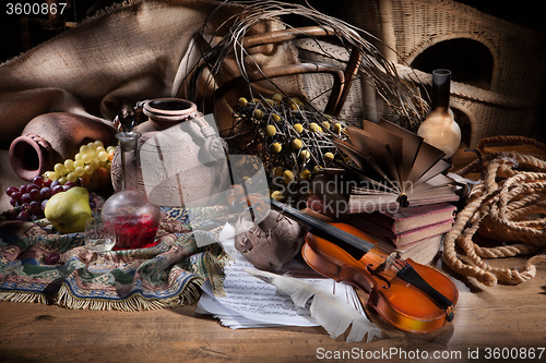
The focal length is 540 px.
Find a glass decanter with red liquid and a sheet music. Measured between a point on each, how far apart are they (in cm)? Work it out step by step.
Glass decanter with red liquid: at (131, 202), depth ≈ 115.9 cm
Sheet music: at (261, 294), depth ≈ 102.4 cm
Offset across the image ≈ 32.9 cm
Depth offset = 115.9 − 102.4 = 13.5 cm
Total distance = √(offset across the image² + depth offset²) = √(32.9² + 13.5²) = 35.6 cm
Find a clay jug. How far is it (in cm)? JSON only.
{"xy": [179, 162], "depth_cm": 128.0}
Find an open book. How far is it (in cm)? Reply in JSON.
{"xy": [388, 170], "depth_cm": 109.5}
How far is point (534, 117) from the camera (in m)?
1.985
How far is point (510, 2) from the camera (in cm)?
203.2
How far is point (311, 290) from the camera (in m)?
0.990
